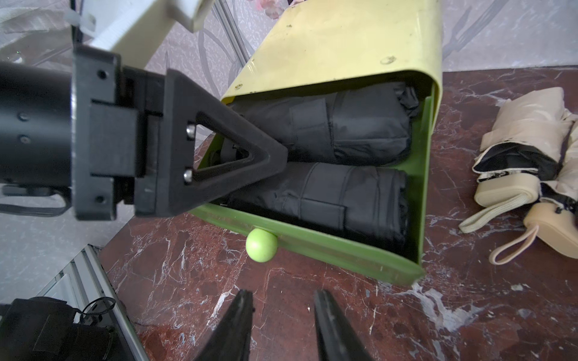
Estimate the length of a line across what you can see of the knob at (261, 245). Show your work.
Real span ≈ 2.3 cm
Edges: (246, 238), (275, 253)
Span in pixels = √((275 - 246)² + (253 - 238)²) = 33 px
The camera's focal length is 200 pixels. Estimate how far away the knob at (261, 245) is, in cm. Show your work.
Depth = focal length · real span / span in pixels = 200 · 2.3 / 33 = 13.9 cm
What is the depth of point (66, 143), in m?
0.091
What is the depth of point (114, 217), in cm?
8.7
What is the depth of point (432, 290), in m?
0.235
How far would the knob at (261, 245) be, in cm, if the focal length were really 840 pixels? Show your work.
Depth = focal length · real span / span in pixels = 840 · 2.3 / 33 = 58.5 cm
